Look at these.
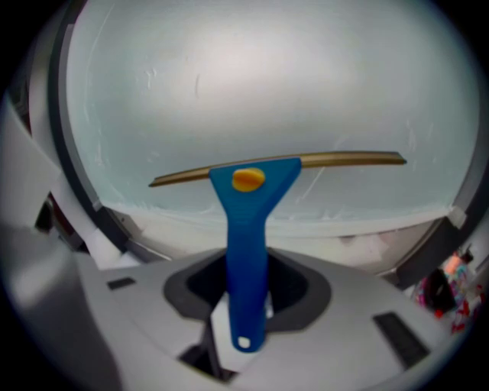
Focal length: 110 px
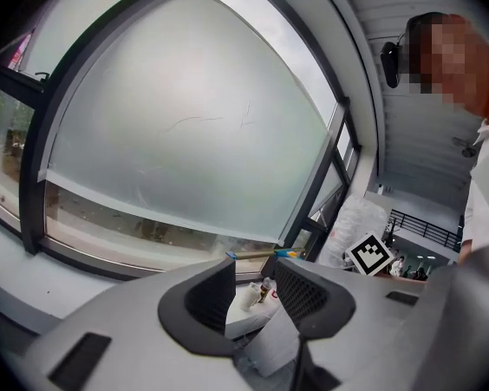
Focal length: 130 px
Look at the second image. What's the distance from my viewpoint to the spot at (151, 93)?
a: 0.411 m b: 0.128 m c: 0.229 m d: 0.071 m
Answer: a
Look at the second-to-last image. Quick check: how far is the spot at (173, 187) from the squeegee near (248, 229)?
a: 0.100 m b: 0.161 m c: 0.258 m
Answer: b
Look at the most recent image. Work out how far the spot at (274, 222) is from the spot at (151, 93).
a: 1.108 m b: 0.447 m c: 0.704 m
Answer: a
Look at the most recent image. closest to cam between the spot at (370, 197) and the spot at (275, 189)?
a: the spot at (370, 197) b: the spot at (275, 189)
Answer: b
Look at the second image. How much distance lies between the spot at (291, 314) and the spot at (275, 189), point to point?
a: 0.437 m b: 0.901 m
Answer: b
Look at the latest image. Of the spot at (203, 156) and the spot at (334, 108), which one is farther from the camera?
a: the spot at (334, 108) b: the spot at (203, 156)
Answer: a
